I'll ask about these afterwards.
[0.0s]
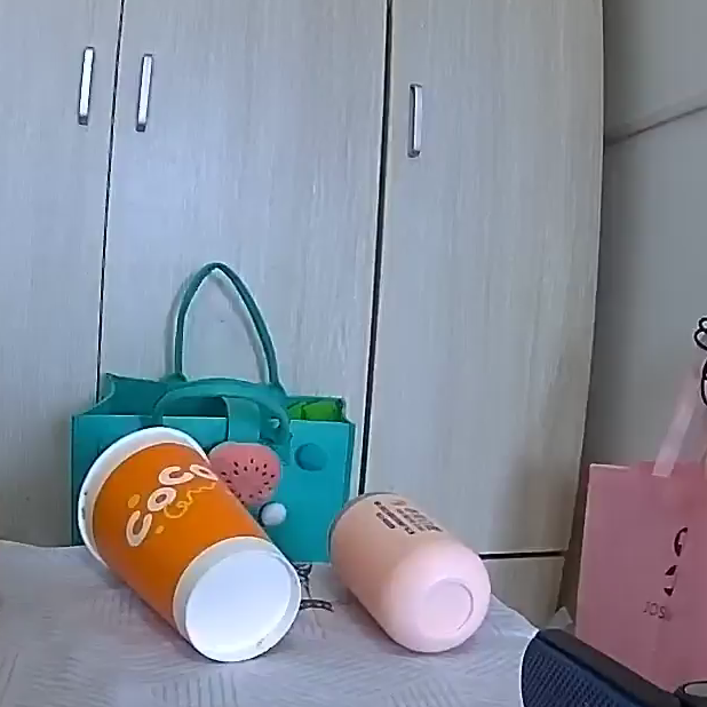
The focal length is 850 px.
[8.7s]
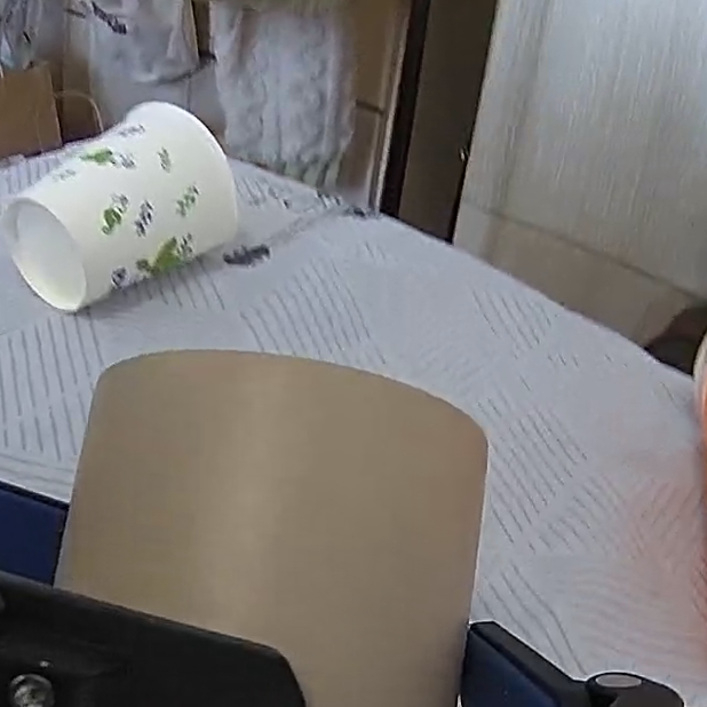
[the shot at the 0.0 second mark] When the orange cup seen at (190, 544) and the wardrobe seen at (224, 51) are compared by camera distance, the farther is the wardrobe.
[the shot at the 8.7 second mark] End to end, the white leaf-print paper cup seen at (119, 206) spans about 10.1 centimetres.
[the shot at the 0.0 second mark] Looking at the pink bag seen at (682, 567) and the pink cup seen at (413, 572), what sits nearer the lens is the pink cup.
